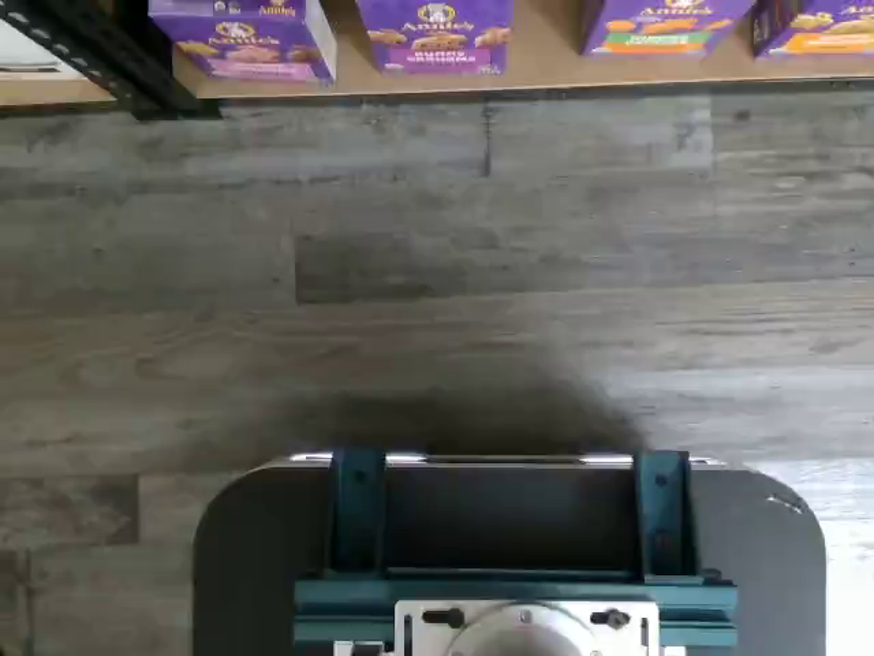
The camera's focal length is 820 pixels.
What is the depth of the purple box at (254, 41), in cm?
81.0
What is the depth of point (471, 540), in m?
0.66
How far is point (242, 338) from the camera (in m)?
1.00
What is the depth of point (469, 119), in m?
0.99
